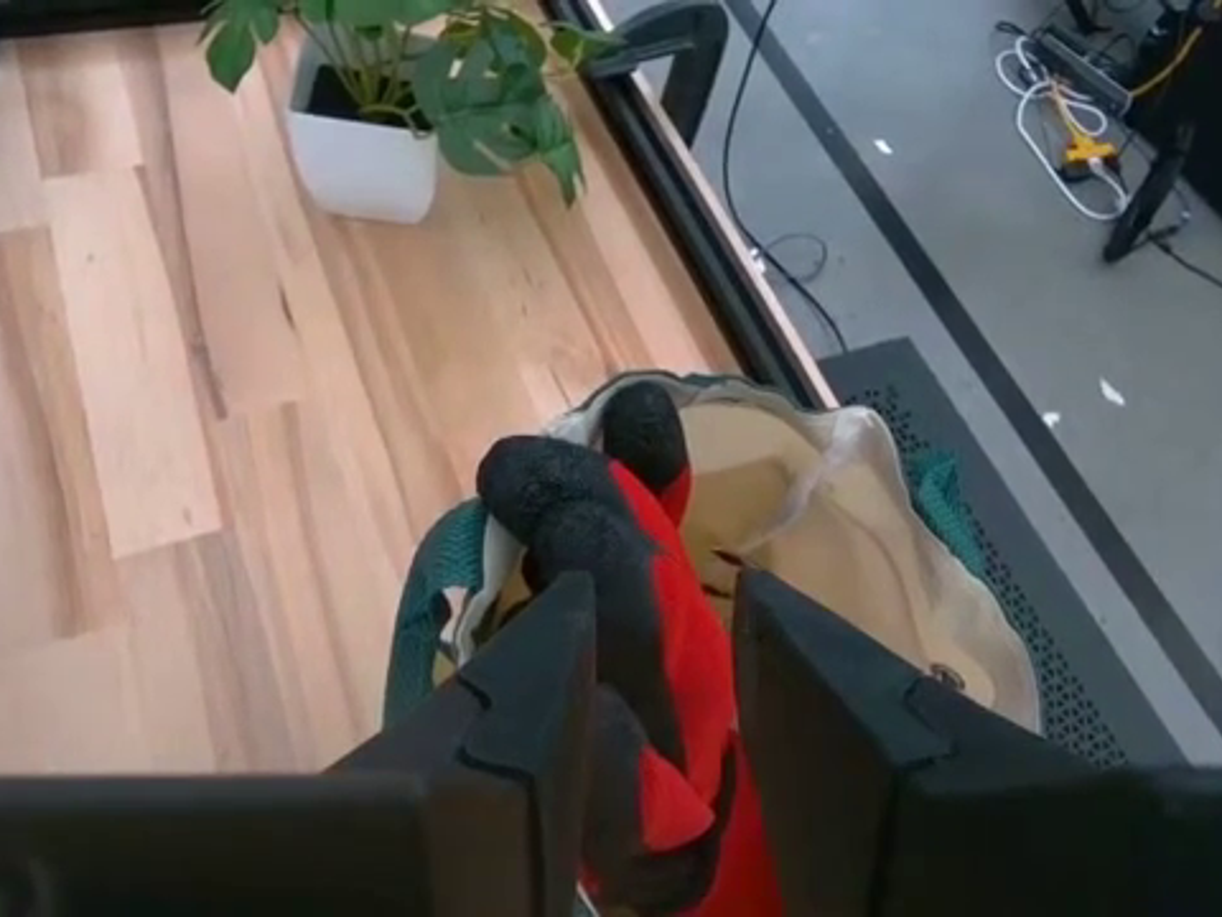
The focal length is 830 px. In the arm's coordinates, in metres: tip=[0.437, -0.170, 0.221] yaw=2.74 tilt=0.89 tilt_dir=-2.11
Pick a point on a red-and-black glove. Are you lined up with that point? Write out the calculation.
Red-and-black glove: pixel (637, 635)
Going straight down, the gripper lands at: (515, 815)
Gap right in the picture: about 0.011 m
Gap up in the picture: about 0.019 m
Picture right, in the arm's axes = (cos(yaw), sin(yaw)) = (cos(2.74), sin(2.74)) = (-0.920, 0.391)
Picture up, in the arm's axes = (-sin(yaw), cos(yaw)) = (-0.391, -0.920)
Move = gap right * picture right + gap up * picture up = 0.011 * (-0.920, 0.391) + 0.019 * (-0.391, -0.920) = (-0.018, -0.013) m
New position = tip + move = (0.437, -0.170) + (-0.018, -0.013) = (0.419, -0.183) m
Distance to move = sqrt((-0.018)^2 + (-0.013)^2) = 0.022 m
Lined up (within 0.02 m)? 0.022 >= 0.02, so no
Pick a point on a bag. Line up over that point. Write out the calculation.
Bag: pixel (902, 574)
Going straight down, the gripper lands at: (515, 815)
Gap right in the picture: about 0.102 m
Gap up in the picture: about 0.055 m
Picture right, in the arm's axes = (cos(yaw), sin(yaw)) = (cos(2.74), sin(2.74)) = (-0.920, 0.391)
Picture up, in the arm's axes = (-sin(yaw), cos(yaw)) = (-0.391, -0.920)
Move = gap right * picture right + gap up * picture up = 0.102 * (-0.920, 0.391) + 0.055 * (-0.391, -0.920) = (-0.115, -0.011) m
New position = tip + move = (0.437, -0.170) + (-0.115, -0.011) = (0.322, -0.181) m
Distance to move = sqrt((-0.115)^2 + (-0.011)^2) = 0.116 m
Lined up before the move (within 0.02 m)? 0.116 >= 0.02, so no
